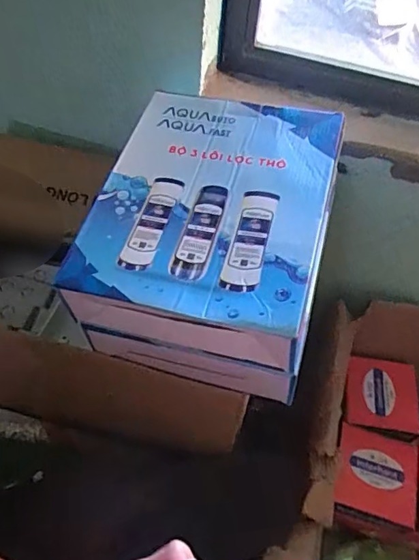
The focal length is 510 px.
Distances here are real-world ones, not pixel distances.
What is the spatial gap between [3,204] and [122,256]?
365mm

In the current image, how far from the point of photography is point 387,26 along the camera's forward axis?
209.8 cm

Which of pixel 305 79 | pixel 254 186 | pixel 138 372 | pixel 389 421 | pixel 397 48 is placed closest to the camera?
pixel 254 186

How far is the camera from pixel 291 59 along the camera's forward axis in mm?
640

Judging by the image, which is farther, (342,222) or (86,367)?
(342,222)

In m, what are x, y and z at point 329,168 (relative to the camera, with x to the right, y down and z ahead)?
(0.119, -0.111, 0.495)

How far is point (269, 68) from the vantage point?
65.7cm

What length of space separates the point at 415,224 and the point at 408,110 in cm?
14.9

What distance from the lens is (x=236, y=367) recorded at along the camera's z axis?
0.50 metres

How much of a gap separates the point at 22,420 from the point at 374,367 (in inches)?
29.74

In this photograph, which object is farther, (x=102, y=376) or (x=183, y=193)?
(x=102, y=376)

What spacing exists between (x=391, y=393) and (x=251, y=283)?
0.54 meters

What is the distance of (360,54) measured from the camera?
2.105 feet

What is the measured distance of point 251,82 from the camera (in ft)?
2.21

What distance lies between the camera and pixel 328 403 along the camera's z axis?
0.70m

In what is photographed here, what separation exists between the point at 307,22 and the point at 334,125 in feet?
0.68

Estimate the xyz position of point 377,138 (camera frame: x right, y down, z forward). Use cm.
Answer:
(21.0, -17.6, 61.7)

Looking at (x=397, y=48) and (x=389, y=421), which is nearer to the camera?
(x=389, y=421)

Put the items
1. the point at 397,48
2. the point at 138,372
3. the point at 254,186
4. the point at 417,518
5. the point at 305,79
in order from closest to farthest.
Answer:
the point at 254,186 < the point at 138,372 < the point at 305,79 < the point at 417,518 < the point at 397,48

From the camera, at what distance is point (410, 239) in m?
0.69

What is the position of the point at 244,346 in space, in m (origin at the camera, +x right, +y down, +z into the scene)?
(0.032, 0.060, 0.472)

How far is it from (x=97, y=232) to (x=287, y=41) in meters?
0.38

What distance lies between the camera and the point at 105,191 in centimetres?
50.8
